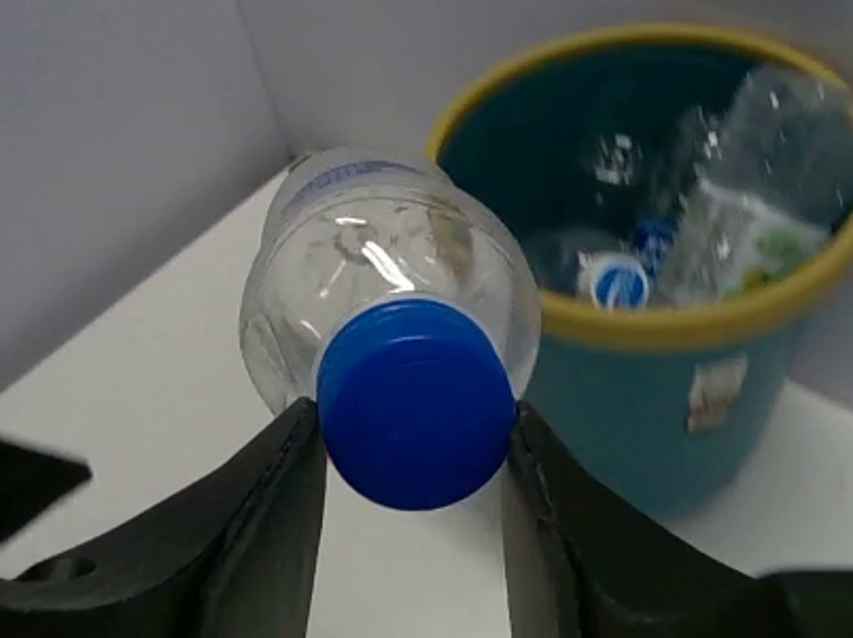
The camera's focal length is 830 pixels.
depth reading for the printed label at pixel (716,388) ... 46.3 cm
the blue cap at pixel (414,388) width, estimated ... 3.0 cm
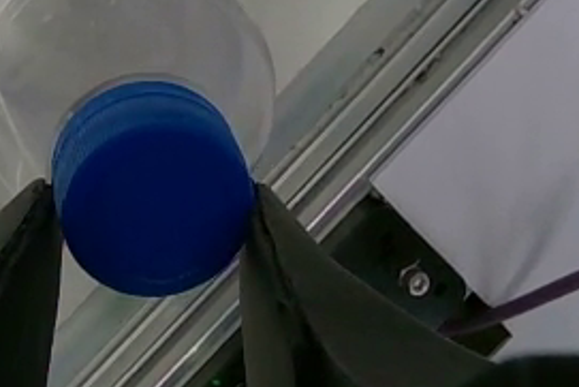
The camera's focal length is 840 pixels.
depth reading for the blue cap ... 12.9 cm
